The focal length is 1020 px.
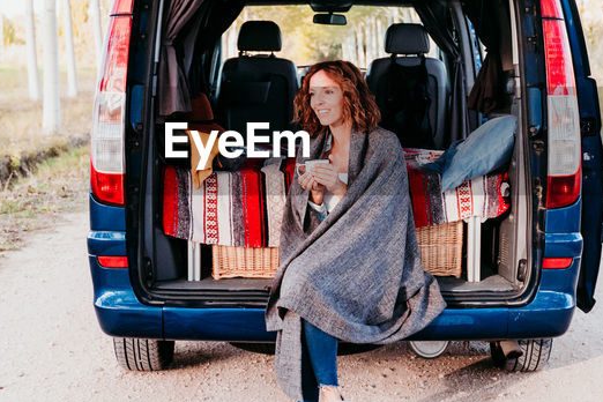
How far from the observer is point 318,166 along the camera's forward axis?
161 inches

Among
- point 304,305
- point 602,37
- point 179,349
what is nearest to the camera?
point 304,305

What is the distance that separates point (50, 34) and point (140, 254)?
55.0ft

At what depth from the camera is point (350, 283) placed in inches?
152

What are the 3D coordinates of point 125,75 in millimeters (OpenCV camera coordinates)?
(-689, -494, 4016)

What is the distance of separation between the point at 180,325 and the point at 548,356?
1.79 meters

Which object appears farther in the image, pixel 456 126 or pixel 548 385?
pixel 456 126

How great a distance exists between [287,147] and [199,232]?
3.78ft

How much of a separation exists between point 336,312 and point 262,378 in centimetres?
120

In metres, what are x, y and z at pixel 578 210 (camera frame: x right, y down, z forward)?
(1.11, 0.04, 4.06)

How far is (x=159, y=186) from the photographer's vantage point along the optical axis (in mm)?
4315

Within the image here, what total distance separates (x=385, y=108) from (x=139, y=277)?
2.35 m

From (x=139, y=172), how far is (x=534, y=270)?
1.63 m

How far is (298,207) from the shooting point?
417cm

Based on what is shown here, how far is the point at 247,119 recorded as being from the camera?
5.67 meters

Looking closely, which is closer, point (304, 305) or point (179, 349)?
point (304, 305)

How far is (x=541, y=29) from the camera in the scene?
4.02 metres

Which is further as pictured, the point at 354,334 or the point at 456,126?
the point at 456,126

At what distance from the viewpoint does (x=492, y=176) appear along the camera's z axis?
173 inches

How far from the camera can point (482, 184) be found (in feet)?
14.3

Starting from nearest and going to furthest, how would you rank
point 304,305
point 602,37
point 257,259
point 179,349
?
point 304,305 → point 257,259 → point 179,349 → point 602,37

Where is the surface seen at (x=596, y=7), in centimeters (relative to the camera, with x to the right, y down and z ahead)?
(966, -633, 3262)

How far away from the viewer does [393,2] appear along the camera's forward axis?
651 centimetres
